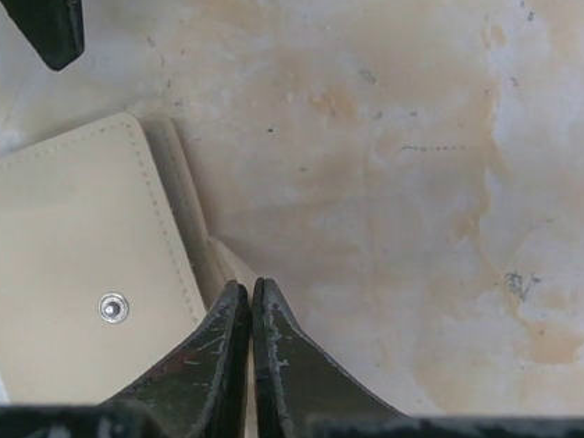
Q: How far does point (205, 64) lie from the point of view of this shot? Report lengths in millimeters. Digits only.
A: 194
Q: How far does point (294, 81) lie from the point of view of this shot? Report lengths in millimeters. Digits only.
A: 197
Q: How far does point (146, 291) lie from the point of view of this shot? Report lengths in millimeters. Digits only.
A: 173
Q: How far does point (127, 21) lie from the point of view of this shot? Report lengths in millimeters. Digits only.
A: 191
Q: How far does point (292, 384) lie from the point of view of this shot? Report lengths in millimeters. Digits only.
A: 84
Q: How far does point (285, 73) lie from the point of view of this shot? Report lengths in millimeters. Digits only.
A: 196
